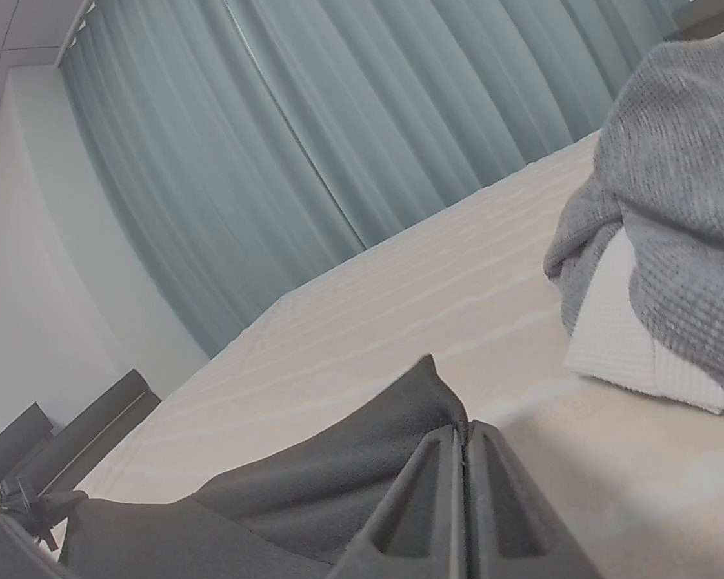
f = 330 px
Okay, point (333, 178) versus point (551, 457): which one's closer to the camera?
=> Point (551, 457)
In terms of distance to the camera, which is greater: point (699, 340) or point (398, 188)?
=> Point (398, 188)
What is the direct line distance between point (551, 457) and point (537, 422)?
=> Approximately 2.3 centimeters
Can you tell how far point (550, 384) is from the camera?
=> Approximately 15.7 centimeters
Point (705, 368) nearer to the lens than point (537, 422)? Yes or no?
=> Yes
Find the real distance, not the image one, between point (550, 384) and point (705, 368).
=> Approximately 8.7 centimeters
